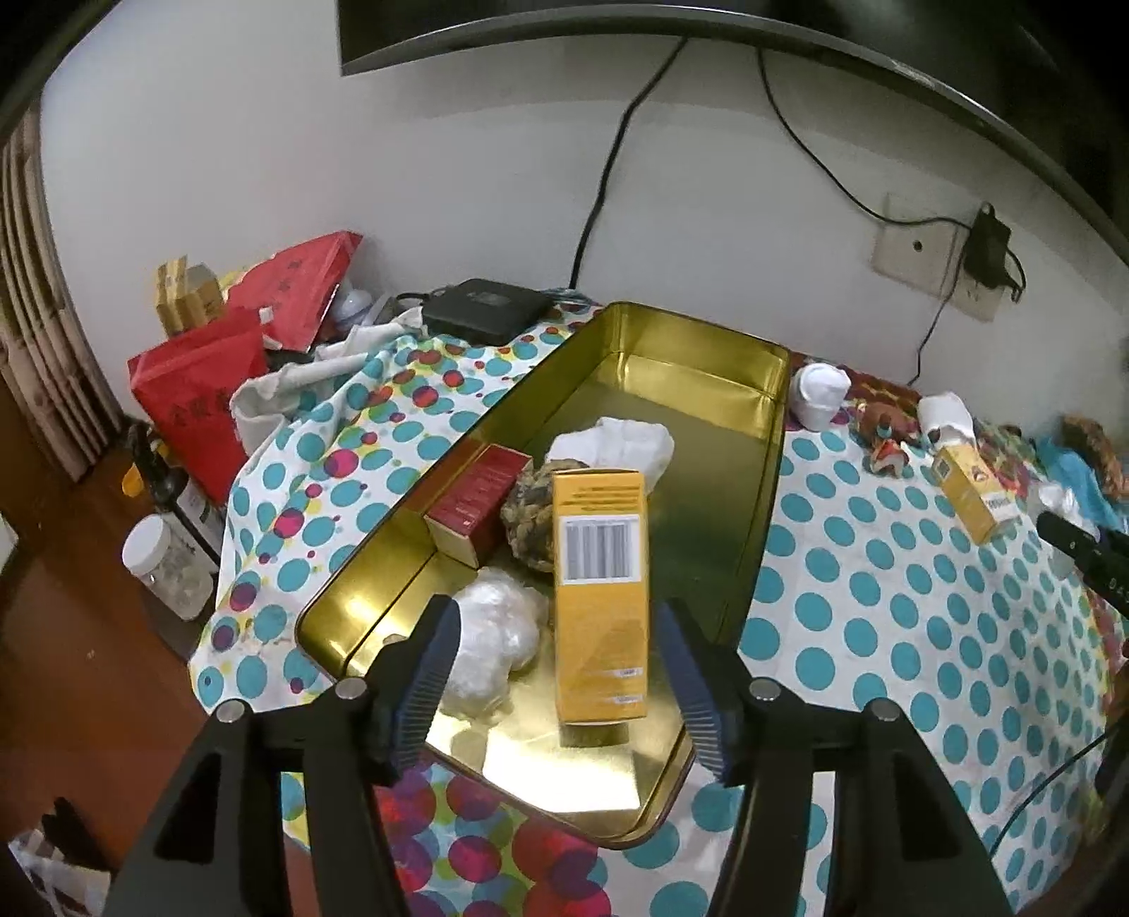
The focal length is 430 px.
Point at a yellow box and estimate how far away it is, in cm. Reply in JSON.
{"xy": [598, 504], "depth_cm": 13.5}
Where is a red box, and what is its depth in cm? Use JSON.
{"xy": [464, 520], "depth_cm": 20.3}
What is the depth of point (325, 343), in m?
0.44
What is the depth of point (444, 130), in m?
0.33
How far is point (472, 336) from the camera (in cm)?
38.6
